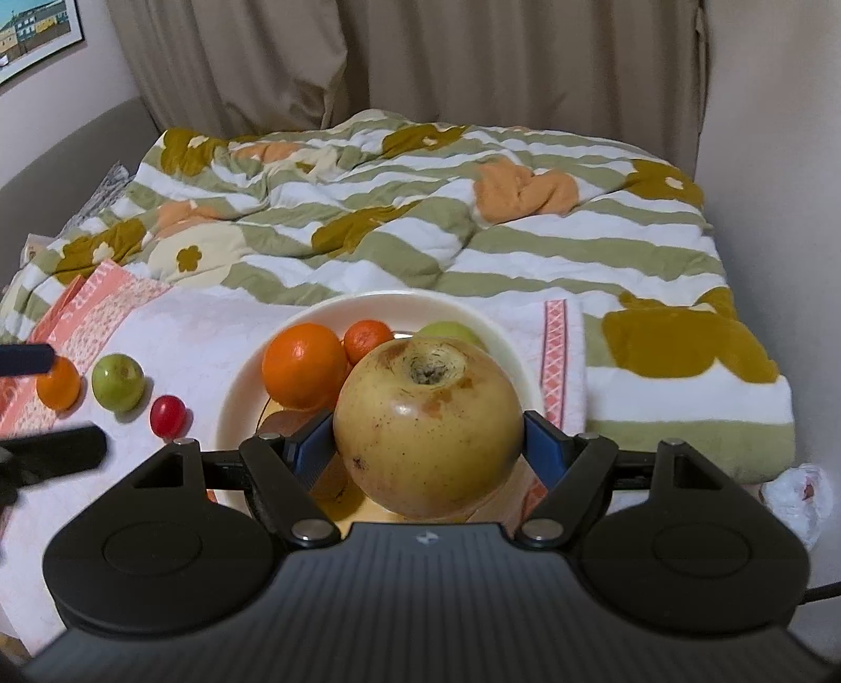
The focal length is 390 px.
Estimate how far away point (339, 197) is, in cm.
85.6
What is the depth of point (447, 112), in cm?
121.0
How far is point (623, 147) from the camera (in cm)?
92.4
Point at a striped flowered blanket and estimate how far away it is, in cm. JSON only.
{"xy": [381, 200], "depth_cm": 80.5}
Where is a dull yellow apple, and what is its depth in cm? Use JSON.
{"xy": [427, 418], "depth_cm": 10.6}
